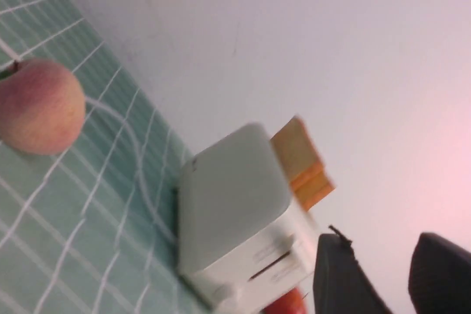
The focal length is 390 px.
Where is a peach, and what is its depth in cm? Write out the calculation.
Position in the image: (35, 107)
Edge pixels: (3, 140), (74, 76)
Size in the image = sqrt((74 - 3)^2 + (140 - 76)^2) = 96 px
True size: about 7.6 cm
Depth = focal length * true size / size in the image = 390 * 7.6 / 96 = 30.9 cm
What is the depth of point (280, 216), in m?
0.439
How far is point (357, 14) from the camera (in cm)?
69.6
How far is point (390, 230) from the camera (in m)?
0.911
